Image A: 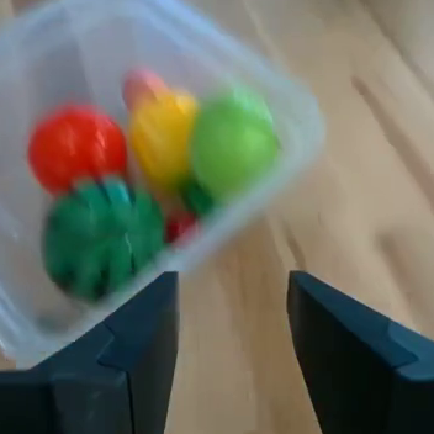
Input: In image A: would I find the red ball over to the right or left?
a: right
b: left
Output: b
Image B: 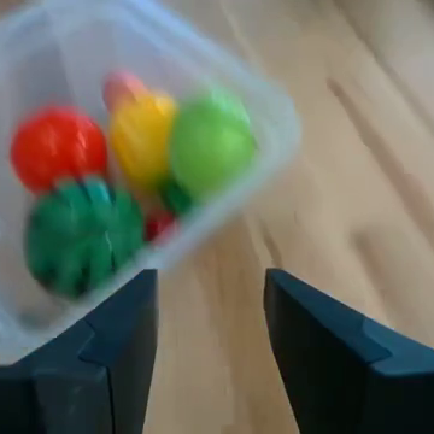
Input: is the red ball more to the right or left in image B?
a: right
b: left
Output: b
